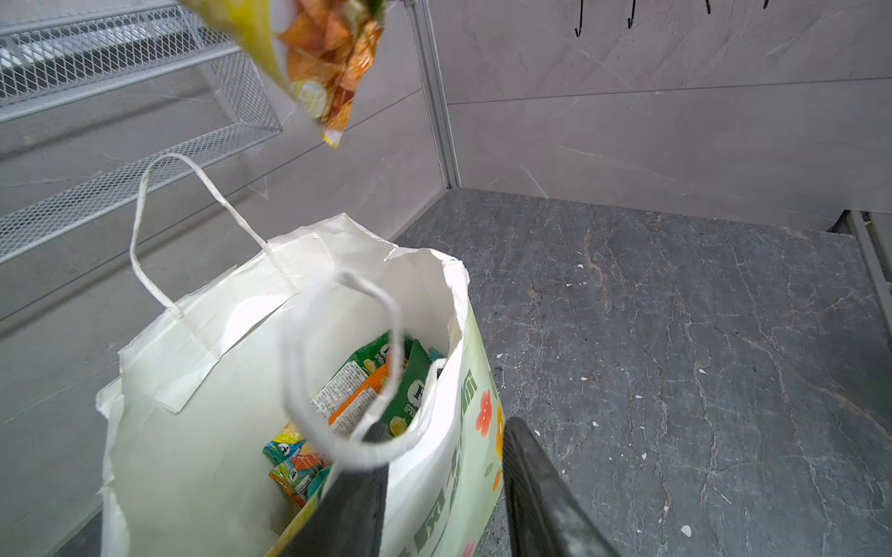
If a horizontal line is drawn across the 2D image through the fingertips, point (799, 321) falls above it.
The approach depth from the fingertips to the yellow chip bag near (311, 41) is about 11.9cm.
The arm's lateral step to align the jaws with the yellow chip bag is 6.3cm to the left.
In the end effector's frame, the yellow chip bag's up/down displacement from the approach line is 11.0cm up.
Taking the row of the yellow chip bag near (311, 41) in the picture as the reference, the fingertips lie below it.
